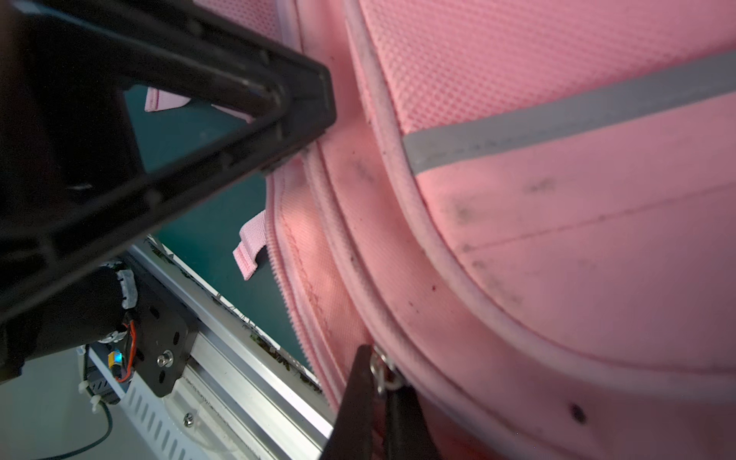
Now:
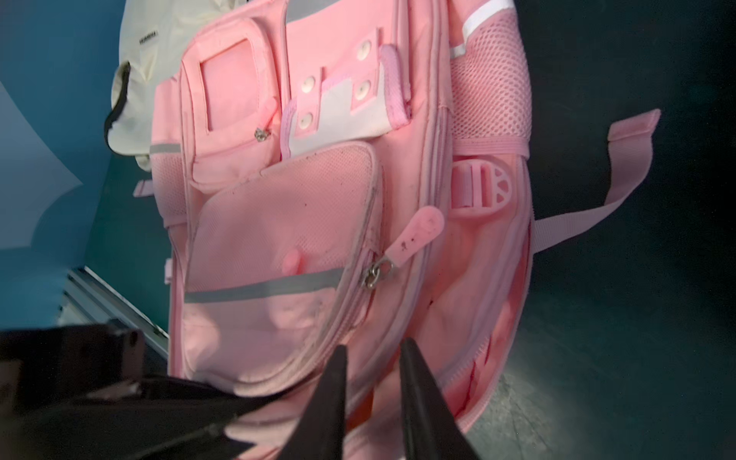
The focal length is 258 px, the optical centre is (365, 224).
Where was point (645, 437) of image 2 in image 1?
out of view
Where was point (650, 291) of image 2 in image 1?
out of view
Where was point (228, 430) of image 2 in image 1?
moved
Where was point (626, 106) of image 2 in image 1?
out of view
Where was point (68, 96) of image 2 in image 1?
out of view
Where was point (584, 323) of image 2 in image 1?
out of view
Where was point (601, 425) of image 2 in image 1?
out of view
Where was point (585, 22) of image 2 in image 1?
out of view
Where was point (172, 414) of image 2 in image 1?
moved
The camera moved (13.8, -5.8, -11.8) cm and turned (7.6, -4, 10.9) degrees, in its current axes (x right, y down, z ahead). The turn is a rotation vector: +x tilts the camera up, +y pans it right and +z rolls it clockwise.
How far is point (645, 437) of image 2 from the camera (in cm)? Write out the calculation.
In image 1: out of view, so can't triangulate
Depth ≈ 15.1 cm
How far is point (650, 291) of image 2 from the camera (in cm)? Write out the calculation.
In image 1: out of view, so can't triangulate
Depth ≈ 15.8 cm
